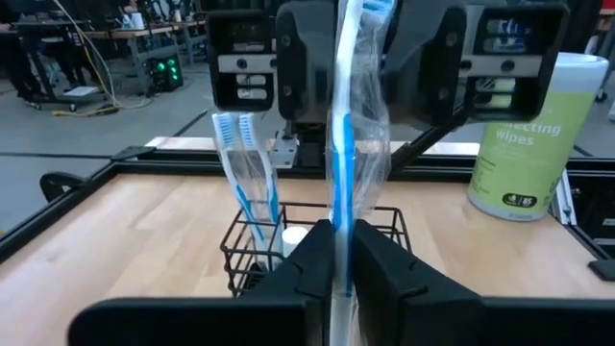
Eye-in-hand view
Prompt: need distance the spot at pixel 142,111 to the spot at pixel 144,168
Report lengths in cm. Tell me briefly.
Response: About 366.8 cm, straight-line.

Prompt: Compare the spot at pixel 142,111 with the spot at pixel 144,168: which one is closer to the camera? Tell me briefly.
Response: The nearer one is the spot at pixel 144,168.

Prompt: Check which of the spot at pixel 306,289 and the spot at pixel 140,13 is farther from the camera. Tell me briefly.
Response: The farther one is the spot at pixel 140,13.

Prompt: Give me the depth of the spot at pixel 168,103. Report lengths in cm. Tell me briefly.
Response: 404.1 cm, roughly.

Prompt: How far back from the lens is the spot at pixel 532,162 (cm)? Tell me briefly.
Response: It's 39.1 cm away.

